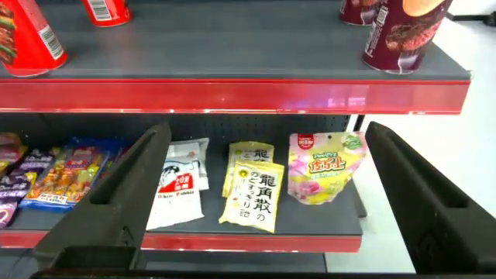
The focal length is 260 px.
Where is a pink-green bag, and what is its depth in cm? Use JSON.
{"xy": [322, 167], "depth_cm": 57.6}
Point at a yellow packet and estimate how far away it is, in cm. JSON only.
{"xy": [252, 186], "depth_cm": 65.9}
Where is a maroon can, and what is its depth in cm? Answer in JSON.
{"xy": [403, 31], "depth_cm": 26.7}
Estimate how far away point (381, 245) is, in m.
1.105
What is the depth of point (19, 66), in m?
0.287
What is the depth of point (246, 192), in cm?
64.5
